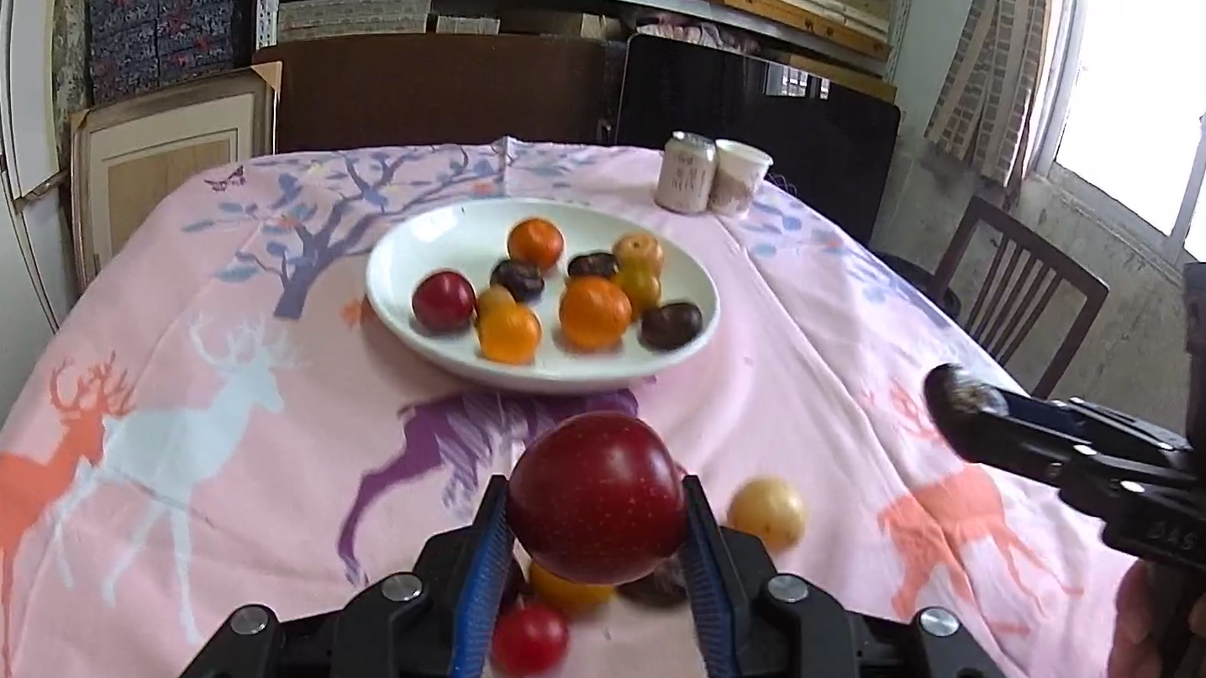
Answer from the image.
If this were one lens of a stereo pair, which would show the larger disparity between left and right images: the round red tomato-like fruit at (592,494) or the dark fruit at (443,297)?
the round red tomato-like fruit
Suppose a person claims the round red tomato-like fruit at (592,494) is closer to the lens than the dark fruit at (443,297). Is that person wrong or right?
right
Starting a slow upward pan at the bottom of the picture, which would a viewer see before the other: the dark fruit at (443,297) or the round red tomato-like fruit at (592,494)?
the round red tomato-like fruit
